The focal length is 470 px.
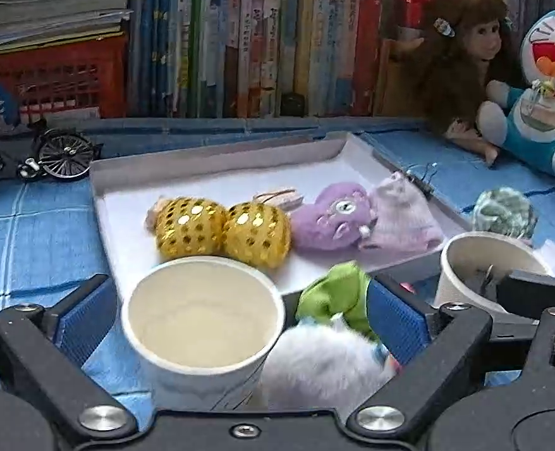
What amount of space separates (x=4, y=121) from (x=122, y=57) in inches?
6.56

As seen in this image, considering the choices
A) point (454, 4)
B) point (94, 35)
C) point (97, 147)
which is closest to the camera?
point (94, 35)

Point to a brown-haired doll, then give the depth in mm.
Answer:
(463,54), 605 mm

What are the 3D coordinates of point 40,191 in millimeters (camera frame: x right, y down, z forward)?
(-243, -30, 441)

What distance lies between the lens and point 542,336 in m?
0.08

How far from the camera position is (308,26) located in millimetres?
635

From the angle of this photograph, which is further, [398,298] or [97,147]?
[97,147]

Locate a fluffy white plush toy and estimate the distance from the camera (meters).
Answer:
[327, 367], 0.243 meters

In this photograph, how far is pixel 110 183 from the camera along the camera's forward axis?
1.472ft

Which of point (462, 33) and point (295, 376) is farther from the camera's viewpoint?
point (462, 33)

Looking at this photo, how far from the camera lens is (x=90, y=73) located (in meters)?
0.50

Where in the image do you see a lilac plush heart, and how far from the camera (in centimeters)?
(334, 215), 38.8 centimeters

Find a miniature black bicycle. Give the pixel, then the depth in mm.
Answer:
[26,166], 455 mm

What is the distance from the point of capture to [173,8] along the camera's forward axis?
514mm

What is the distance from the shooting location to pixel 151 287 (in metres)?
0.23

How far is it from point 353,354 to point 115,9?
44.1cm

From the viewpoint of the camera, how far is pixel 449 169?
0.57m

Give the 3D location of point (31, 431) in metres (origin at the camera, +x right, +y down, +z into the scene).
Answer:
(-0.032, 0.029, 0.054)

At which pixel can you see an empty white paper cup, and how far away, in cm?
(207, 329), 25.2 cm

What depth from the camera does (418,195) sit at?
1.351ft

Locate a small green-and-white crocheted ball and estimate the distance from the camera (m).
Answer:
[504, 215], 0.374 m

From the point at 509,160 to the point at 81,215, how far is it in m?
0.55

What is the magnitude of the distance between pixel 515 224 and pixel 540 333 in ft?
1.08
